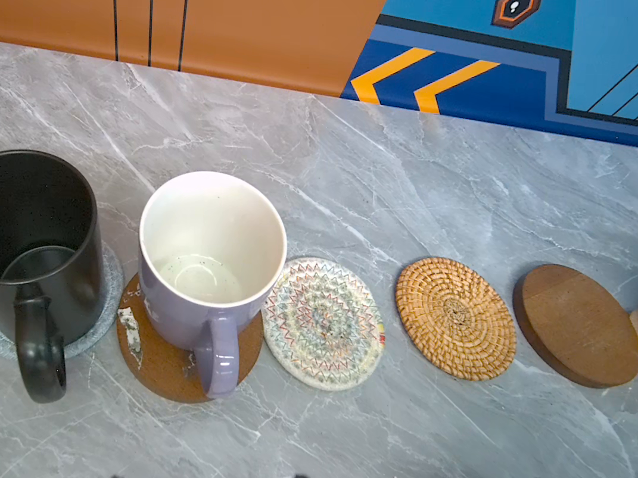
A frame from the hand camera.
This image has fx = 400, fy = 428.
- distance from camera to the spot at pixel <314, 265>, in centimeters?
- 35.7cm
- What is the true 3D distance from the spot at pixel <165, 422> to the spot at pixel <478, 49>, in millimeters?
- 504mm
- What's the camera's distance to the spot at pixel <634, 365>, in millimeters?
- 425mm
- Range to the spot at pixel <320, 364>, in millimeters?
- 310mm
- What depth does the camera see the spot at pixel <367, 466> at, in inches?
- 11.4in
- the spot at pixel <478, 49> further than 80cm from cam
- No
